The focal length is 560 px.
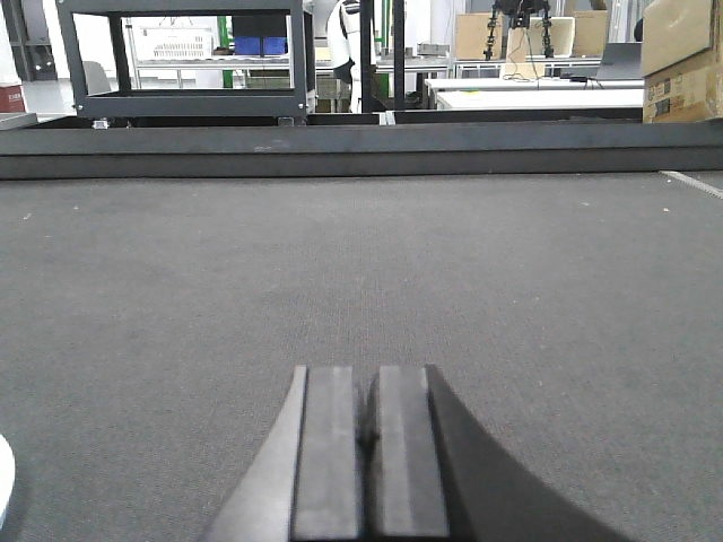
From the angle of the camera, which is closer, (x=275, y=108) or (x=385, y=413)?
(x=385, y=413)

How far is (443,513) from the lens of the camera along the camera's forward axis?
75 mm

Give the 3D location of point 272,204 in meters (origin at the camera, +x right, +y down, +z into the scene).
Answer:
(-0.126, -0.068, 0.795)

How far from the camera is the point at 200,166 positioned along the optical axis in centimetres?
93.7

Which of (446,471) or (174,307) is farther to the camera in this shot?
(174,307)

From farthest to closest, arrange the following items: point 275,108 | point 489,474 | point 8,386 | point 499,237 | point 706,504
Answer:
point 275,108, point 499,237, point 8,386, point 706,504, point 489,474

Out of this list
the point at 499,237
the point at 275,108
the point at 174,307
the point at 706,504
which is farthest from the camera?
the point at 275,108

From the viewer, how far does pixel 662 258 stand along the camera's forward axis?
1.913 feet

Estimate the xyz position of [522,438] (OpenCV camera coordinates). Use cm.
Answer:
(9.5, 11.0, 33.1)

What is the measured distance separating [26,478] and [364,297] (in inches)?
11.39

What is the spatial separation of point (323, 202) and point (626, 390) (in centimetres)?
51.5

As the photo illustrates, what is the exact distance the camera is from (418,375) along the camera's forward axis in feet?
0.354

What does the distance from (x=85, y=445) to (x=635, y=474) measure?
0.310m

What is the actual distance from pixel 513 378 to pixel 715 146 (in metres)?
0.741

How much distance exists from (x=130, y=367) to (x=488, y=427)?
0.839 ft

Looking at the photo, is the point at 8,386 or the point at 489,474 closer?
the point at 489,474

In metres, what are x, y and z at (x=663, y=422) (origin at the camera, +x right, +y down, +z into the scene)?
(0.183, 0.103, 0.340)

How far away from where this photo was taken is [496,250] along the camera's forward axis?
617mm

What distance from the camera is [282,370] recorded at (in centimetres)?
40.2

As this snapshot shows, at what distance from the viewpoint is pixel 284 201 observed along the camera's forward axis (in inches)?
31.74

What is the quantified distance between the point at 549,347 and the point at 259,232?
38.4 cm

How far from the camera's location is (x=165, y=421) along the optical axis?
0.351 m

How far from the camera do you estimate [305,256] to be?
23.95 inches
